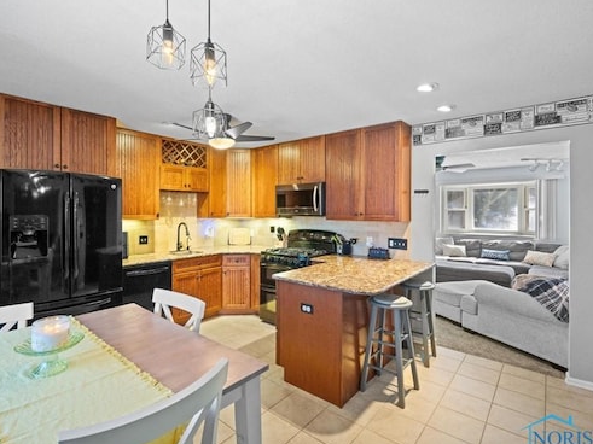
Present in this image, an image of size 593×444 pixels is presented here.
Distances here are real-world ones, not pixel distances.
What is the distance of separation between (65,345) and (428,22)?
2.25 metres

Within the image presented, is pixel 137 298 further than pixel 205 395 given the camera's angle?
Yes

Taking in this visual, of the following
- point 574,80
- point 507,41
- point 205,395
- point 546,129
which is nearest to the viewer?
point 205,395

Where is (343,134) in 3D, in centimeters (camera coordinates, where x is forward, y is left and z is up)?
(383, -54, 105)

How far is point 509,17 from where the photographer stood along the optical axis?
160 cm

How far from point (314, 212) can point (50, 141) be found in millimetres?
2841

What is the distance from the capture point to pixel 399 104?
288cm

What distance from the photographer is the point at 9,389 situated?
100cm

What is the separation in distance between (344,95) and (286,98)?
48 cm

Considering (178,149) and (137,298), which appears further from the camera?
(178,149)

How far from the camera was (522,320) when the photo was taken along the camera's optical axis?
3.40 metres

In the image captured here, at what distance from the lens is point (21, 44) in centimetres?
161

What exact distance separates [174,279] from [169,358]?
2597 millimetres

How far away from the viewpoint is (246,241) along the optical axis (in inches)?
197

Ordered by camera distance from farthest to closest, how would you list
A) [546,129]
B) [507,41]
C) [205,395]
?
[546,129], [507,41], [205,395]

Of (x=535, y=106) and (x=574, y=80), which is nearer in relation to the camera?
(x=574, y=80)

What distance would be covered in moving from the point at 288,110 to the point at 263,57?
3.48 ft

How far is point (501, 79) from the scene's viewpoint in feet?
7.77

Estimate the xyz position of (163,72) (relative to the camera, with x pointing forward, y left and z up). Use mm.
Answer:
(2060, 913, 1018)

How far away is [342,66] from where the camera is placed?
207 cm

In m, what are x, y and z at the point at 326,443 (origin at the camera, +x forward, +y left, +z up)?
(2.03, -0.17, -1.37)

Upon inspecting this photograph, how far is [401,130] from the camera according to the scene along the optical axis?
348cm

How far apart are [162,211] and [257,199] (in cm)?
135
